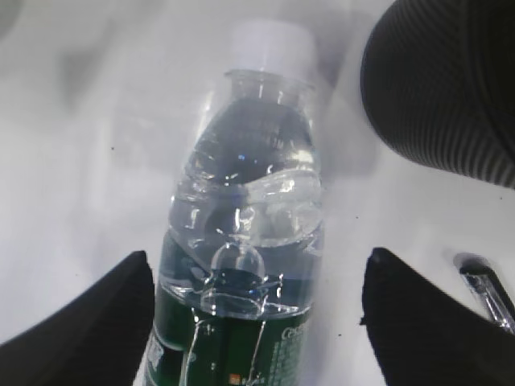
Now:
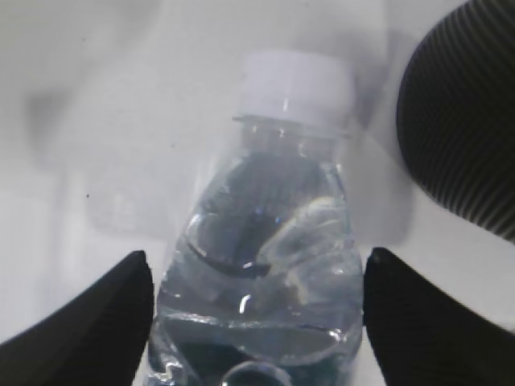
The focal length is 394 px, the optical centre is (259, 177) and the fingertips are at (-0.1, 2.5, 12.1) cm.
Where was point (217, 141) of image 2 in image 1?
[212, 93]
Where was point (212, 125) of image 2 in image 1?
[208, 81]
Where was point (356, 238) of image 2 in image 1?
[324, 171]
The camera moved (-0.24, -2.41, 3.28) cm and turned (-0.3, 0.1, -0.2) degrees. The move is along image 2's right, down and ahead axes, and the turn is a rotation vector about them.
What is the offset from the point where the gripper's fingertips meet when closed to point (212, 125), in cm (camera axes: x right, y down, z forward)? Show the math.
Match in image 1: (208, 81)
Lens distortion: small
With the camera's turn undone = (208, 81) rotated by (0.3, -0.1, 0.2) degrees = (208, 79)
Disparity in y = 79 − 125 = -46 px
Pixels from centre = 79 − 177 = -98 px
Depth = (focal length × move down − pixels from centre × move ahead) ÷ disparity = (394 × (-2.41) − (-98) × 3.28) ÷ (-46) = (-949.54 − (-321.44)) ÷ (-46) = -628.1 ÷ (-46) = 13.7 cm
Right of the camera = (x − centre x) × depth ÷ focal length = (212 − 259) × 13.7 ÷ 394 = -1.6 cm
Down from the camera = (y − centre y) × depth ÷ focal length = (125 − 177) × 13.7 ÷ 394 = -1.8 cm
Offset = (right, down, depth) − fingertips = (-1.6, -1.8, 13.7) − (-0.1, 2.5, 12.1) = (-1.5, -4.3, 1.6) cm
Between the fingers? no
